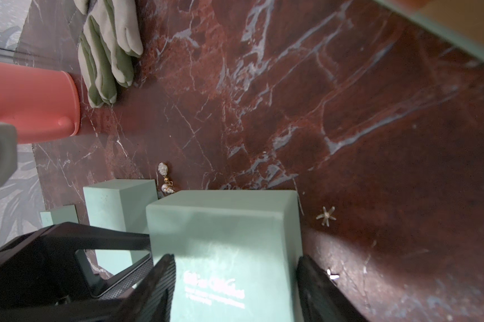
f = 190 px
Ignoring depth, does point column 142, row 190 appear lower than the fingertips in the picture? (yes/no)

no

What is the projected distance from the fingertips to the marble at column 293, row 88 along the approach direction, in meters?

0.049

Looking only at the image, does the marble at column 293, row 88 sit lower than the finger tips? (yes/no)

no

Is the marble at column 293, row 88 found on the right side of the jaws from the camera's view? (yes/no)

yes

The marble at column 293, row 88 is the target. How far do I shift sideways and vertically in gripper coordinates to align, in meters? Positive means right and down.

[0.033, -0.071]

